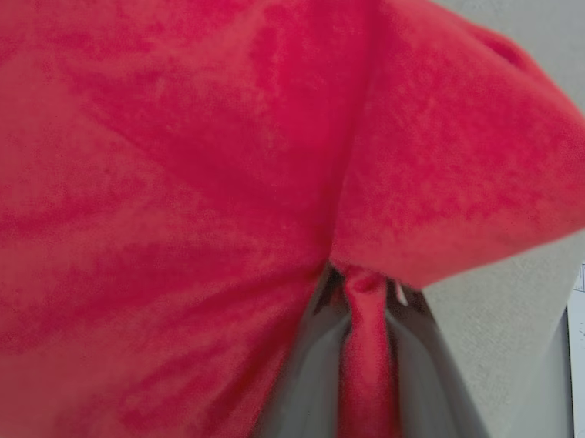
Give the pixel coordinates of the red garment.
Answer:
[139, 153]

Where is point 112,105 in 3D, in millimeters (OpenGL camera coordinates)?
(-58, 37, -135)

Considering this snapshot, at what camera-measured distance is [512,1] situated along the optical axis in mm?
208

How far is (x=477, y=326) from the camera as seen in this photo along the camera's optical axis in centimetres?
21.5

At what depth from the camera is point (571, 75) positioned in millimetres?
234

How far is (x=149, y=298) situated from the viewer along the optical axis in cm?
13.3

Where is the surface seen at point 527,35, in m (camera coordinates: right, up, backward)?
(0.144, 0.115, -0.214)

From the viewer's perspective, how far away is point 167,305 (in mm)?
133

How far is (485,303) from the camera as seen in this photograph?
0.216 metres

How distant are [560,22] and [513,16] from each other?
2.05 inches

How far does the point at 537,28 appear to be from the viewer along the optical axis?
218 millimetres

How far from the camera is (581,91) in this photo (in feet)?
0.785
